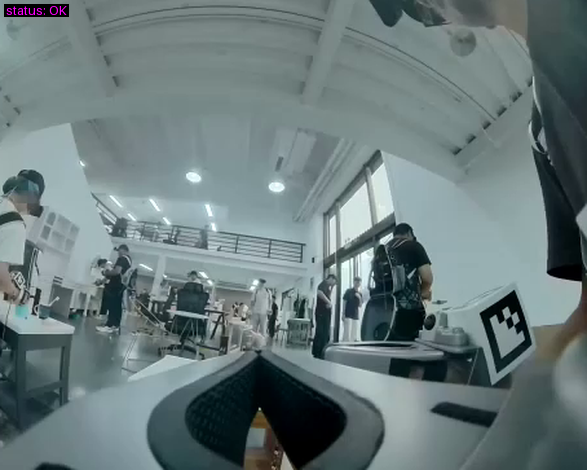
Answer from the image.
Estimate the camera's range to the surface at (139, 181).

19.5 ft

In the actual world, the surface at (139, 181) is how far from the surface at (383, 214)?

25.9 ft

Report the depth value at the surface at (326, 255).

20.7 ft

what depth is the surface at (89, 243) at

10.0 ft

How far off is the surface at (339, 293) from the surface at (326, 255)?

5.0 ft

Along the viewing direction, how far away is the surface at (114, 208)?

19.1 ft

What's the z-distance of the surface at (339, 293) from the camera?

16.6 ft

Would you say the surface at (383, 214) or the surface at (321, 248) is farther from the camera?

the surface at (321, 248)

